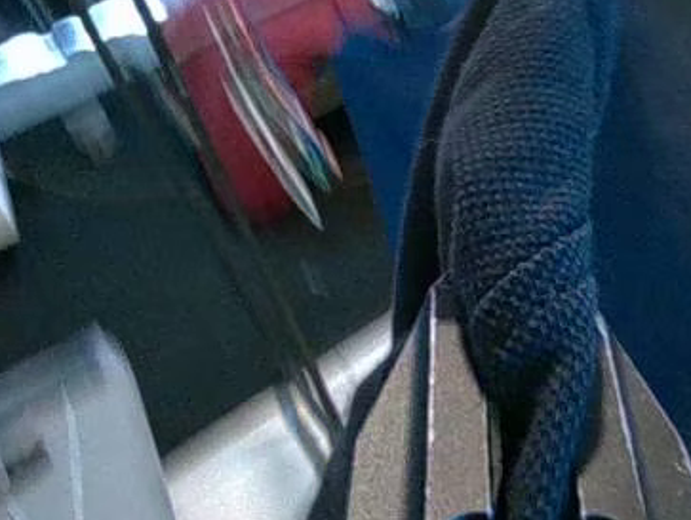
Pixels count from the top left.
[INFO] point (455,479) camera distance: 7 cm
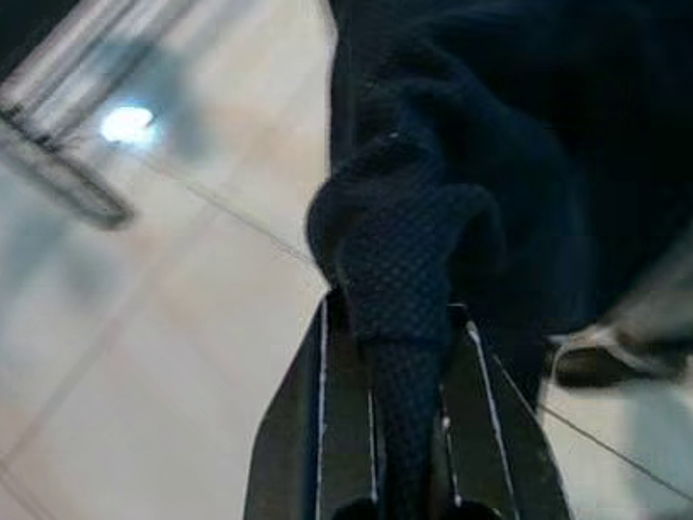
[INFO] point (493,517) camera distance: 7 cm
